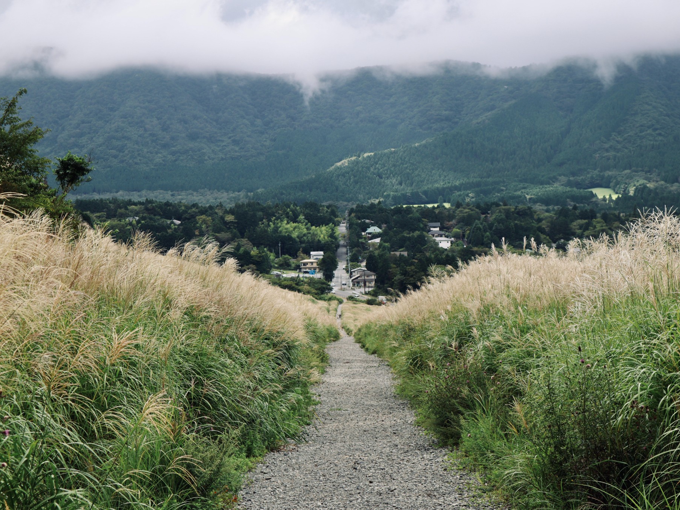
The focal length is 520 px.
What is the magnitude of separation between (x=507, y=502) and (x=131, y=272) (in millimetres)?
4785

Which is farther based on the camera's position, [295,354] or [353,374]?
[353,374]

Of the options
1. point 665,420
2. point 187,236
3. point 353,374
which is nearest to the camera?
point 665,420

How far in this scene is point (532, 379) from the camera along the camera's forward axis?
493 cm

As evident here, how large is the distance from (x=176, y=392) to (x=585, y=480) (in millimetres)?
3580

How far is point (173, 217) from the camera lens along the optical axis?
6440 cm

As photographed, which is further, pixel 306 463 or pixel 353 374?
pixel 353 374

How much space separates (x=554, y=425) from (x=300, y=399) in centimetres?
481

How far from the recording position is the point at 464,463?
5.57m

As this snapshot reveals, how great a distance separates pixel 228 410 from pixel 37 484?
2718mm

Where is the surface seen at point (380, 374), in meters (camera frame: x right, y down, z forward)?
(0.97, 2.91, 12.56)

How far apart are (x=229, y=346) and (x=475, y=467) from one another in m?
3.51

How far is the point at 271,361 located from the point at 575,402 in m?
5.19

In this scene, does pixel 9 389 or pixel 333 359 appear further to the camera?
pixel 333 359

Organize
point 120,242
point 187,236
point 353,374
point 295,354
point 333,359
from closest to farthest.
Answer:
point 120,242, point 295,354, point 353,374, point 333,359, point 187,236

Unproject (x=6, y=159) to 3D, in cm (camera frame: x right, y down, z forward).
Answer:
(-874, -250, 1331)

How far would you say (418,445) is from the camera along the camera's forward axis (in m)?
6.59

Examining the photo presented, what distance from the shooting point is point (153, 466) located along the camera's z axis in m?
4.05

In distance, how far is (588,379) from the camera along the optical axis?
3.85m

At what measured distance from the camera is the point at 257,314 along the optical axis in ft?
29.4

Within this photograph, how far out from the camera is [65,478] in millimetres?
3421

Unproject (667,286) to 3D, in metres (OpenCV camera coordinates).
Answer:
(2.79, 0.27, 4.49)

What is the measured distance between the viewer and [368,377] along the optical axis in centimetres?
1218
